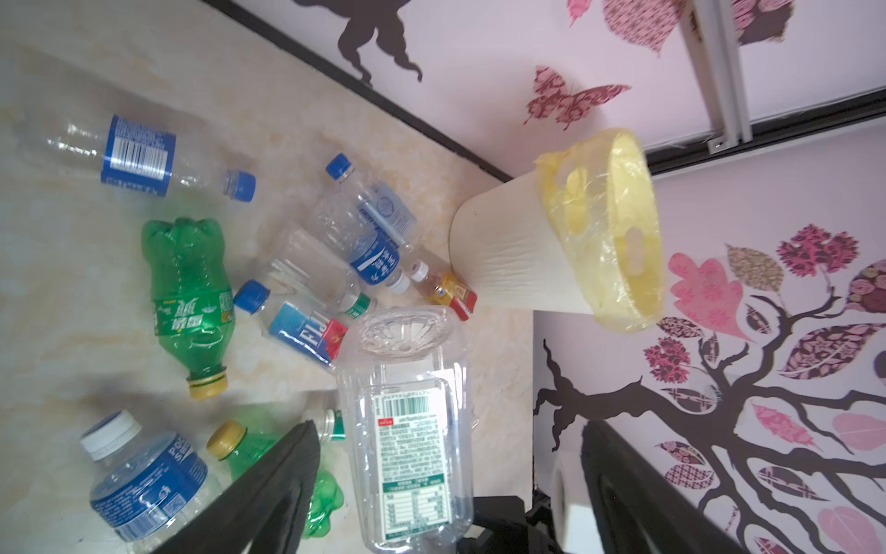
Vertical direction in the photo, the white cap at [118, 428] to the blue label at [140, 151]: up.
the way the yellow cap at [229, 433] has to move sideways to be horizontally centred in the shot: right.
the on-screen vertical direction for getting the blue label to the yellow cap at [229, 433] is down
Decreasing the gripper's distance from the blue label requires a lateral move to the left.
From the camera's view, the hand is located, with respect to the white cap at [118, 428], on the right.
